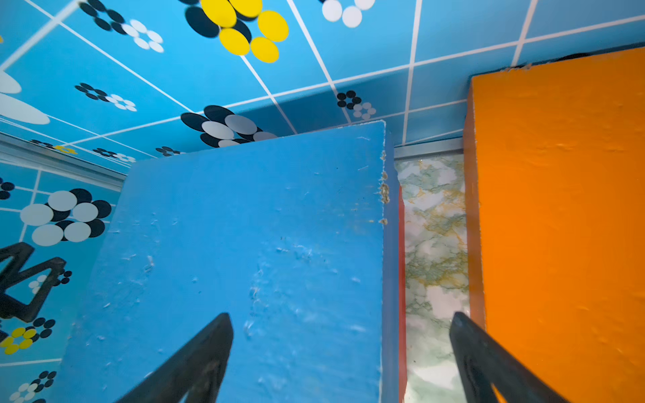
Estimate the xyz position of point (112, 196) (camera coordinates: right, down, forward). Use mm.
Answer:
(-601, -2, 607)

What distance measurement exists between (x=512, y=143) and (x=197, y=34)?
0.367 meters

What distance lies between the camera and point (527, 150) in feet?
0.779

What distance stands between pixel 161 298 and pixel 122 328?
52 mm

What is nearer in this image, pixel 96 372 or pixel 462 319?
pixel 462 319

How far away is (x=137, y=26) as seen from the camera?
248mm

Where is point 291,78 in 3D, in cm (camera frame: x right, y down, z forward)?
(-5.9, -15.0, 30.4)

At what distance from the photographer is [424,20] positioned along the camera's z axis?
0.229 m

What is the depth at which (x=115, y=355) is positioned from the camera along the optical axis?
0.204 metres

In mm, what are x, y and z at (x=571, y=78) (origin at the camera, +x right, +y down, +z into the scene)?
(254, -120, 241)

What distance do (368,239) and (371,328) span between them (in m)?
0.049

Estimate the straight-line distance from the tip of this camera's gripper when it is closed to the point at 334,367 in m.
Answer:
0.061

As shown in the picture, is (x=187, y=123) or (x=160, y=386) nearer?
(x=160, y=386)

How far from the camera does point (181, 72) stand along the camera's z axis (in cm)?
30.0

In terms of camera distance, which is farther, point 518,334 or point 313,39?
point 313,39

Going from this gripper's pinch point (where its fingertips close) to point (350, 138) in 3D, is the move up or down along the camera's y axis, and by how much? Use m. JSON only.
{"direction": "up", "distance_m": 0.094}

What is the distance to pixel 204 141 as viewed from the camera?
17.91 inches

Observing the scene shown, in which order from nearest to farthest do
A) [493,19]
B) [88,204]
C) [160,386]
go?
[160,386] < [493,19] < [88,204]

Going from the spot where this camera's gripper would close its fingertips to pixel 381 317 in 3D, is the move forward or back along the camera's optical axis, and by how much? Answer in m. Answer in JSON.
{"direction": "forward", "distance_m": 0.040}

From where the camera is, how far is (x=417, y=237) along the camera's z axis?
36.1 cm

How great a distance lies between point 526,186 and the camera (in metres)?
0.229

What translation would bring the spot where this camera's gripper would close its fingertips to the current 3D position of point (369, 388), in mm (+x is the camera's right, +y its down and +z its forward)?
(18, 49, 31)

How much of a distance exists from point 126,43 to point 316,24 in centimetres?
23.0

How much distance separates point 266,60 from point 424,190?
0.965ft

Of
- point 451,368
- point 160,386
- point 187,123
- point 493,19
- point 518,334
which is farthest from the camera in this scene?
point 187,123

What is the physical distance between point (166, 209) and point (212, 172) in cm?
6.4

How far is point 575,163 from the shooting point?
220 millimetres
